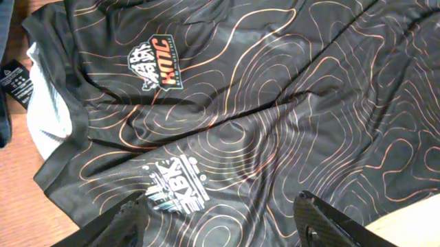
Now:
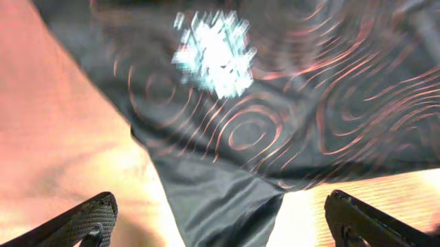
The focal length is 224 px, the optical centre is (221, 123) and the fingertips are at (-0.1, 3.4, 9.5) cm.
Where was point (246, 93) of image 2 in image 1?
[208, 206]
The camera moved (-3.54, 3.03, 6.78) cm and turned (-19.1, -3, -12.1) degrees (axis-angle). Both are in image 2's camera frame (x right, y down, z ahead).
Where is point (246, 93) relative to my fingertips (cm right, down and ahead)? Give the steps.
Match in image 1: (208, 206)
Lens distortion: small
With the camera's turn undone = (208, 206) rotated by (19.1, 3, 12.1) degrees = (212, 125)
Disparity in x = 212 − 246 = -34 px
Pixels from centre = 212 − 221 = -9 px
Depth = (focal length × move right − pixels from centre × move ahead) / disparity = (224 × (-3.54) − (-9) × 6.78) / (-34) = (-792.96 − (-61.02)) / (-34) = -731.94 / (-34) = 21.5 cm
Right of the camera = (x − centre x) × depth / focal length = (246 − 221) × 21.5 / 224 = 2.4 cm
Down from the camera = (y − centre y) × depth / focal length = (93 − 123) × 21.5 / 224 = -2.9 cm
From the fingertips = (right, down, depth) − fingertips = (2.4, -2.9, 21.5) − (-0.1, 3.4, 9.5) = (2.5, -6.3, 12.0) cm
Would the fingertips close on that exact spot? no
